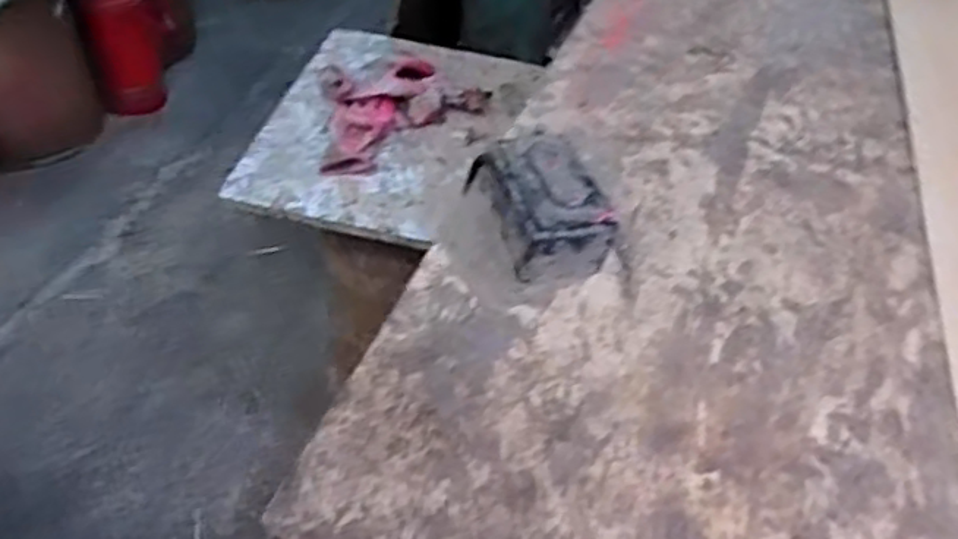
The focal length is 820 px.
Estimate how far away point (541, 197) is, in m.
0.628
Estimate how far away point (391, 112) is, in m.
1.231
